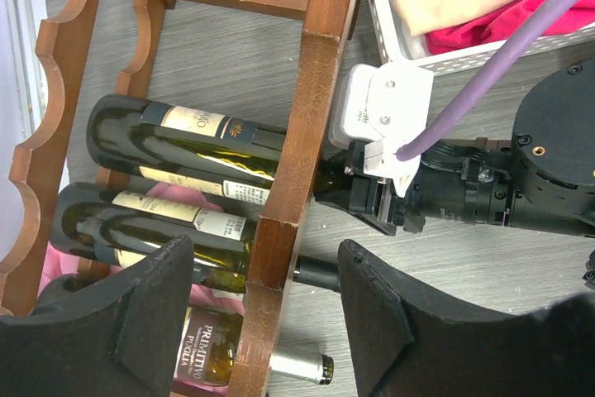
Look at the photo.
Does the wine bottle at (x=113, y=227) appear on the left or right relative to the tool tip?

left

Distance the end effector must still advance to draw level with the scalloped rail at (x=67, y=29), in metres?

Looks like 0.199 metres.

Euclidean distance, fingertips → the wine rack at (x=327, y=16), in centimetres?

About 9.1 centimetres.

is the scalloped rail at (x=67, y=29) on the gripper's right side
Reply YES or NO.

NO

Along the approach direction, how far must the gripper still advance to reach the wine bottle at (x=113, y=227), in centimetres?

11.0 centimetres from the fingertips.

